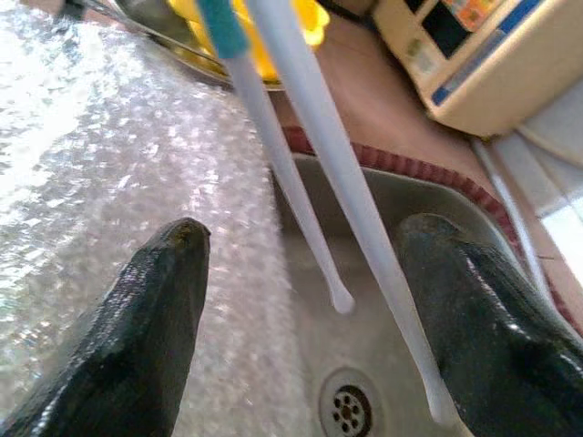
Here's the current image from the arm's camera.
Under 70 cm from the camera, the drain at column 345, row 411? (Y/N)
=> Y.
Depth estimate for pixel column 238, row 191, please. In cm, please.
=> Approx. 20.0 cm.
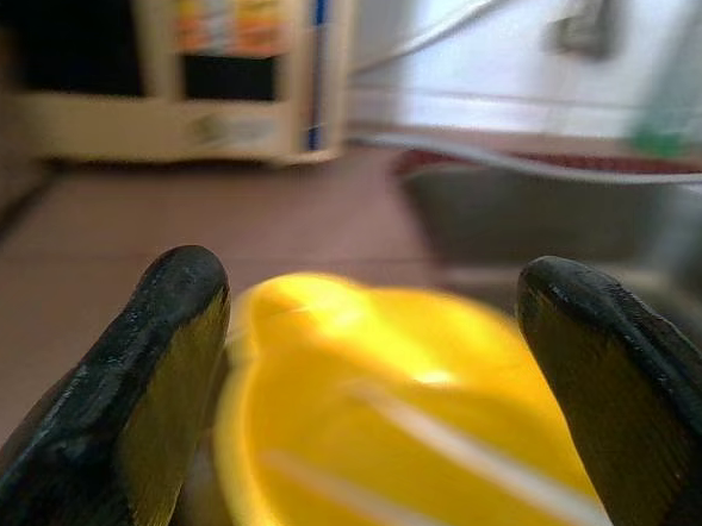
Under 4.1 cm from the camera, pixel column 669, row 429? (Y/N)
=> N.
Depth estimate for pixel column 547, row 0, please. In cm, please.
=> Approx. 49.5 cm.
